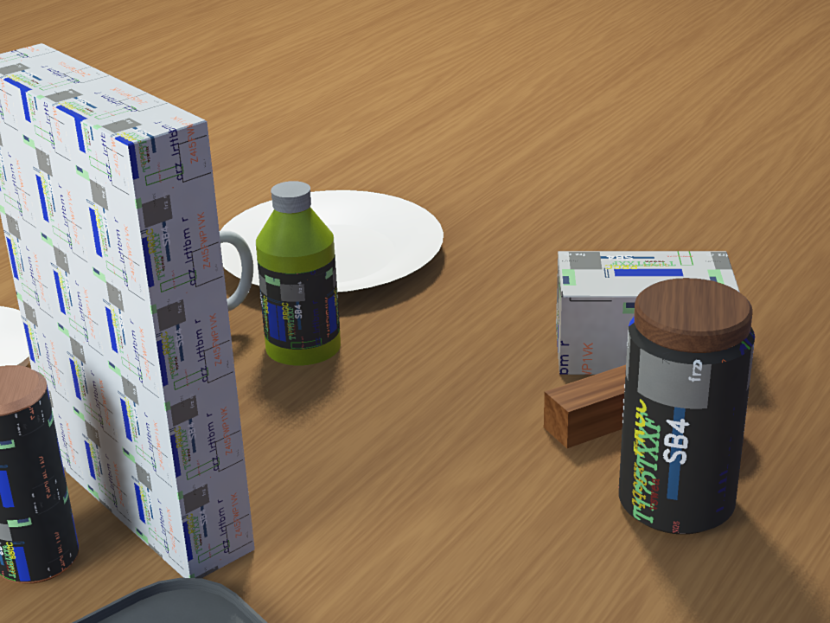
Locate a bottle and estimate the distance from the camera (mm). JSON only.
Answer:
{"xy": [297, 279], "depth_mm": 1013}

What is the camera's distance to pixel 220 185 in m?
1.36

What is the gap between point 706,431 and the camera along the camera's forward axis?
81.1 centimetres

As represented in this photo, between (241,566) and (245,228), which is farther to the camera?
(245,228)

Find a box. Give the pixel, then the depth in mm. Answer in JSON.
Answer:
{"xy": [126, 301], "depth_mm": 752}

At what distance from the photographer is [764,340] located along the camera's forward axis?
106.5 cm

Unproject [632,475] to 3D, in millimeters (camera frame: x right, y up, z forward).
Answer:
(140, -105, 852)

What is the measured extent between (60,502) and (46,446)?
0.145ft

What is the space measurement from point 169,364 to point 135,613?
0.536ft

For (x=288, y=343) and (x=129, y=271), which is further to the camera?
(x=288, y=343)

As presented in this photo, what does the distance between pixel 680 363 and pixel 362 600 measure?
0.24 metres

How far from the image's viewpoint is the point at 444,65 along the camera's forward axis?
1.66m

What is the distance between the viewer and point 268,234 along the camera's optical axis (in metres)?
1.01

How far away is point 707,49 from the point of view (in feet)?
5.54

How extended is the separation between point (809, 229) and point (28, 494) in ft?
2.52

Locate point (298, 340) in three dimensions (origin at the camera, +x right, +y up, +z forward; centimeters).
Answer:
(-9.1, -2.3, 103.9)

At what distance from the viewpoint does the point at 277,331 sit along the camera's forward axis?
3.416 ft

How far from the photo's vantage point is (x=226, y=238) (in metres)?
1.06
